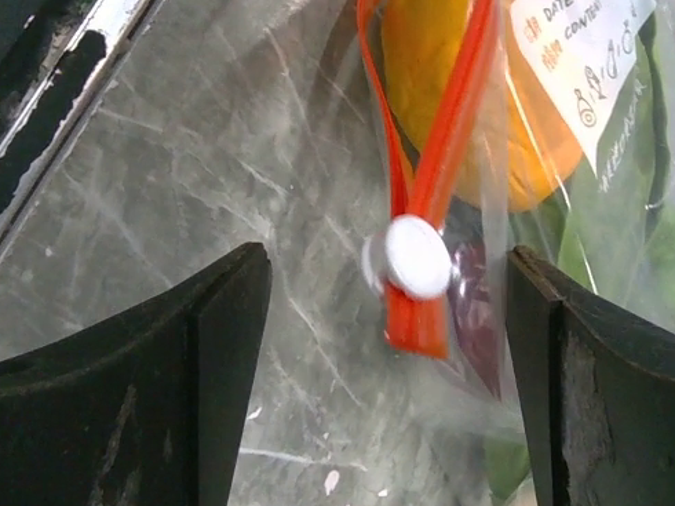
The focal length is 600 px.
1. Checking: how far is the bag near (555,153) from my camera right now? Reply in plain English.
Judging by eye, the bag near (555,153) is 18.7cm from the camera.
2. Compute the lateral displacement of the bag near (555,153) from the center of the fingertips. Reply in plain English.
Centering the tool tip on the bag near (555,153) calls for a sideways translation of 5.2cm to the right.
